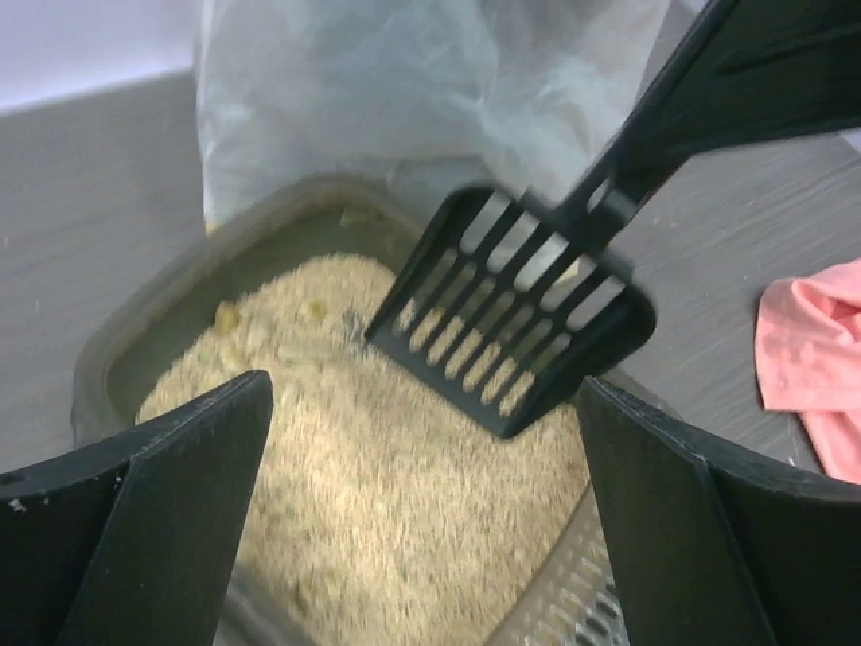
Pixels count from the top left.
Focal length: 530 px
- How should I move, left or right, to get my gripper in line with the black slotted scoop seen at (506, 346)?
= right
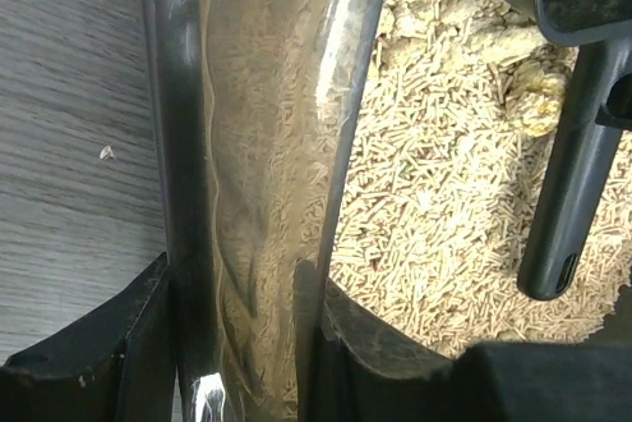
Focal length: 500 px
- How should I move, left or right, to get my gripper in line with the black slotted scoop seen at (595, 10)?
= right
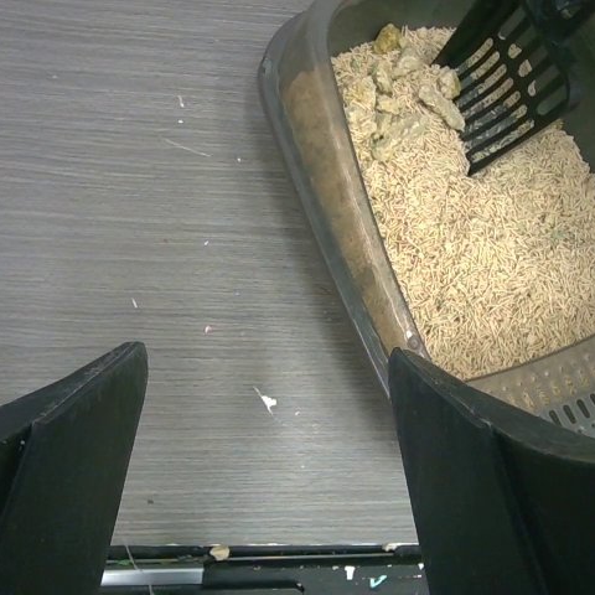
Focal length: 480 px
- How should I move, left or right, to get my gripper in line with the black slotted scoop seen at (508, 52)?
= right
